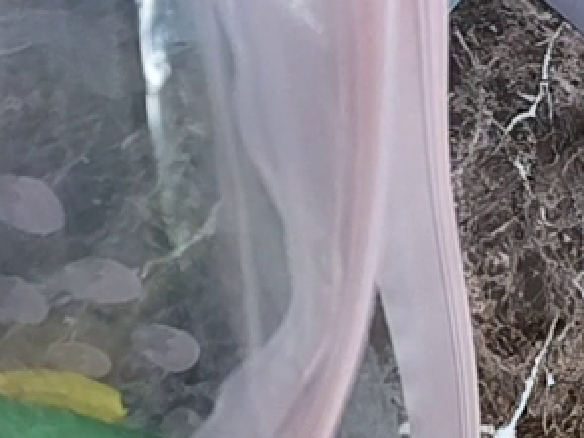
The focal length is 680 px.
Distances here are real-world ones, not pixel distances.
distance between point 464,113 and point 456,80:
3 cm
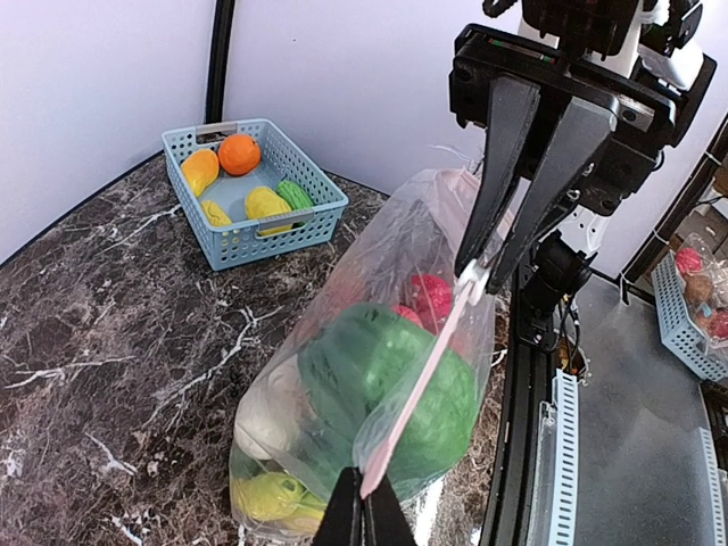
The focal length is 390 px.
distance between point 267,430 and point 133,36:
66 cm
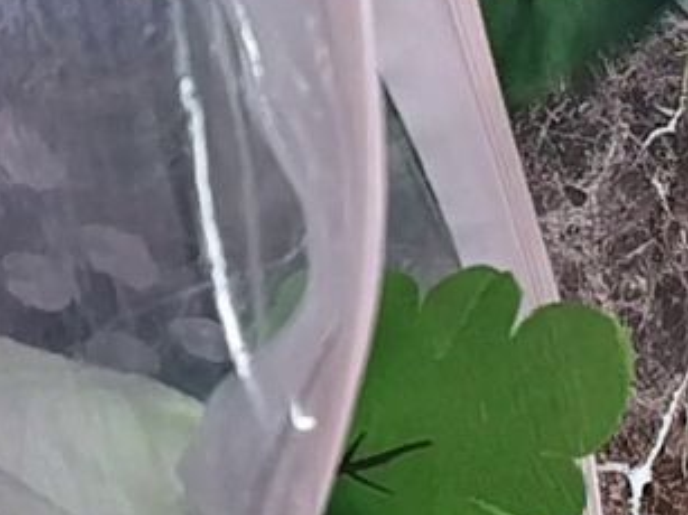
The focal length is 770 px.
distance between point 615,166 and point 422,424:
42 cm
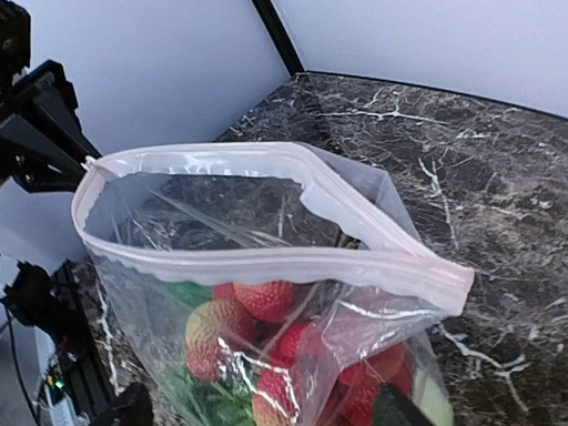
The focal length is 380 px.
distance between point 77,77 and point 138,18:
17 cm
